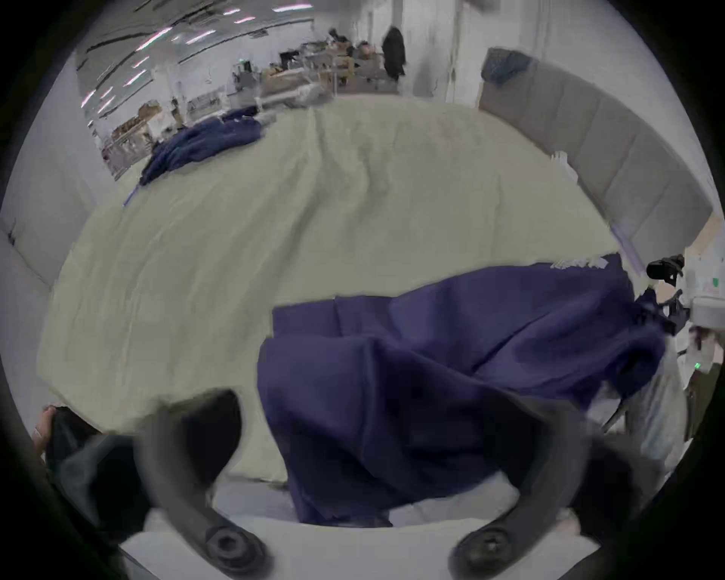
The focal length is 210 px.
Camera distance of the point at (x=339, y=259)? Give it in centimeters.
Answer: Roughly 18.7 cm
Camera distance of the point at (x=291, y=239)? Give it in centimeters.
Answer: Roughly 19.5 cm
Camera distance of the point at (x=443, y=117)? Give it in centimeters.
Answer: Roughly 46.5 cm
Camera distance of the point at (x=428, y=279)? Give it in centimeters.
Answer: Roughly 18.0 cm
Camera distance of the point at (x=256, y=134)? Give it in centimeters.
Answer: Roughly 34.9 cm
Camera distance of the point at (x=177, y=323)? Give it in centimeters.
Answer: Roughly 14.6 cm
